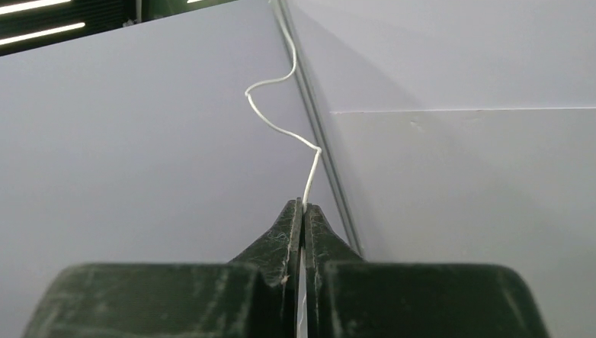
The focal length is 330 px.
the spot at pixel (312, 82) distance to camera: 91.5 cm
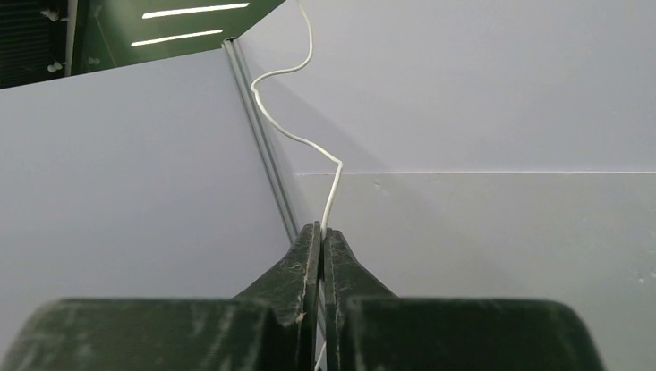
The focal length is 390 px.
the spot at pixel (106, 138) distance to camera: 79.5 cm
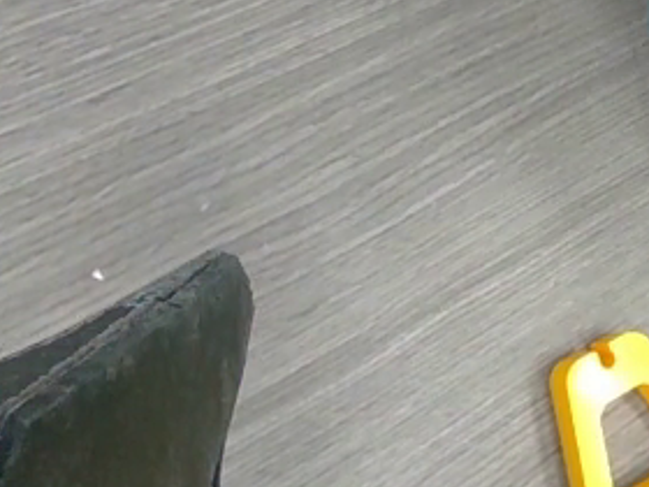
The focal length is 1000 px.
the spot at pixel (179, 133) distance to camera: 33.7 cm
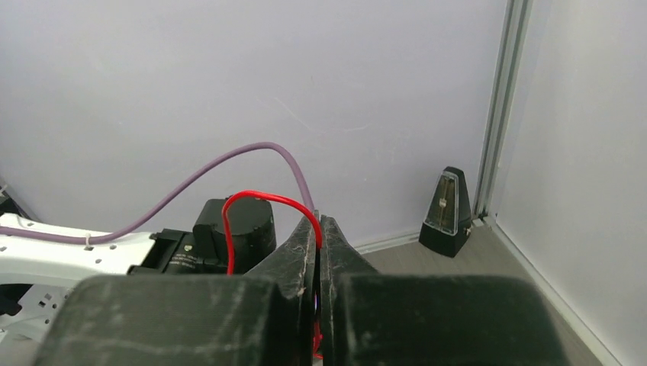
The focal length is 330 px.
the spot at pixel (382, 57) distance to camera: 61.4 cm
